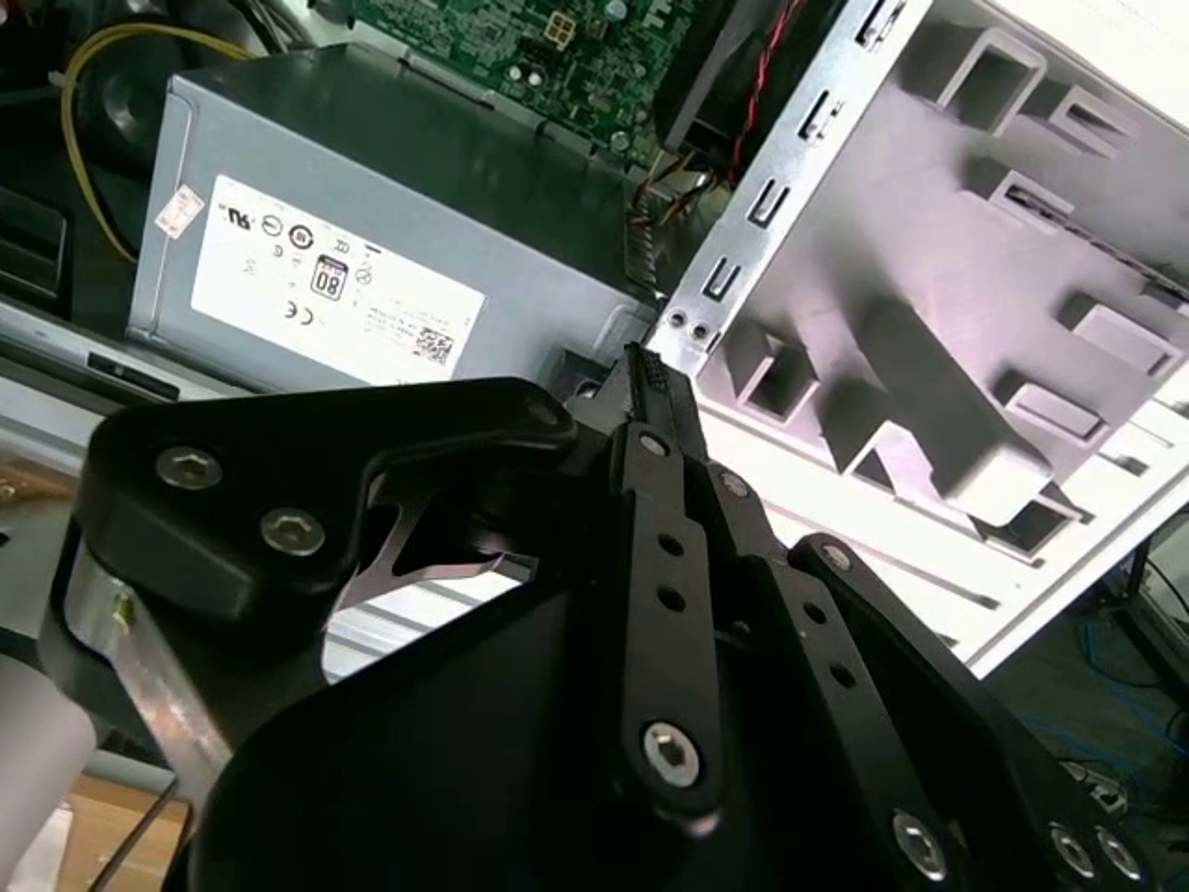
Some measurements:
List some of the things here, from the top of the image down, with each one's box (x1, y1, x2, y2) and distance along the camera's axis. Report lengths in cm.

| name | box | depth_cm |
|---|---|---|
| green circuit board | [353, 0, 700, 167] | 30.3 |
| yellow cable | [59, 22, 253, 262] | 27.0 |
| gray metal power supply | [130, 45, 656, 390] | 19.9 |

